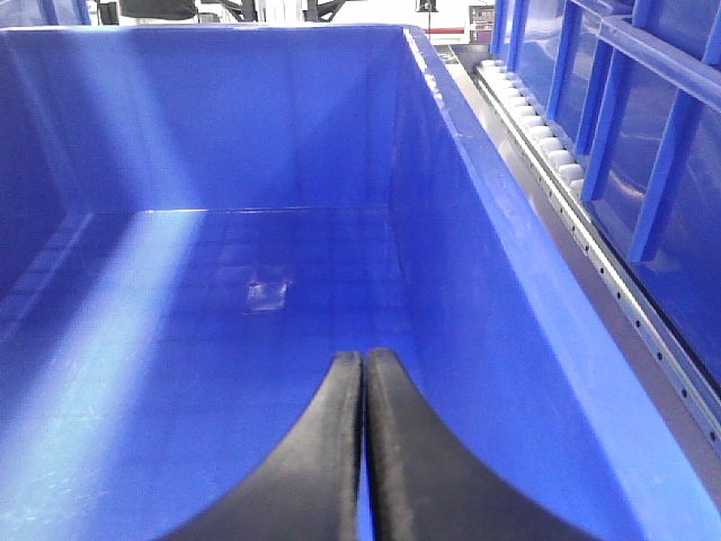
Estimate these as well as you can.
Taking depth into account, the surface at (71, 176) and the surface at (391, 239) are 12.0 inches apart.
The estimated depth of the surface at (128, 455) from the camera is 12.6 inches.
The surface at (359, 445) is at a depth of 3.7 inches.
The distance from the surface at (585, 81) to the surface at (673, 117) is 9.1 inches.
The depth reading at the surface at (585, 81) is 23.7 inches.
